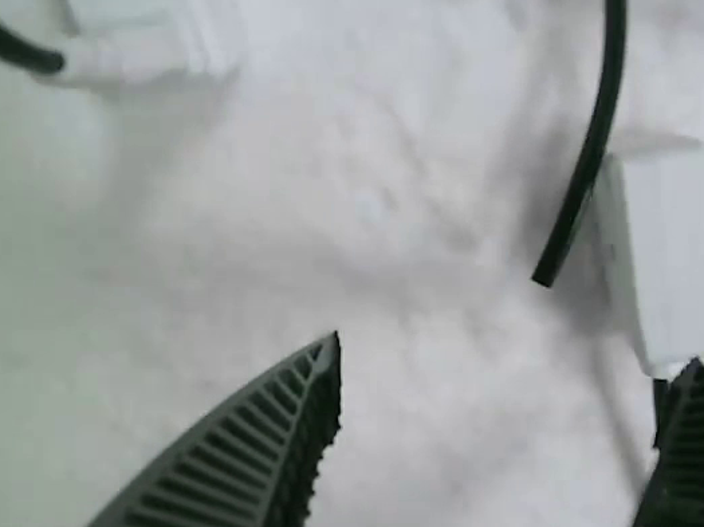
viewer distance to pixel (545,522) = 18.8 centimetres
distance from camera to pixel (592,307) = 16.4 centimetres
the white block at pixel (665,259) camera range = 14.4 centimetres
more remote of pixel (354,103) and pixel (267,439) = pixel (354,103)
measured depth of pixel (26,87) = 16.5 centimetres
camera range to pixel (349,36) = 14.9 centimetres
